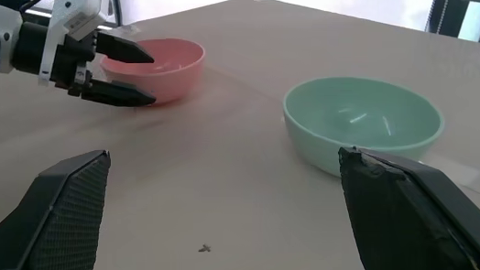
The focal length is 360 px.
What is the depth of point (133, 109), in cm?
43.1
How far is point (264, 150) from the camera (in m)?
0.355
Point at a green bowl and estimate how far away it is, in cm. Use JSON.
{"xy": [360, 122], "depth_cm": 36.1}
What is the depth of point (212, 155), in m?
0.352
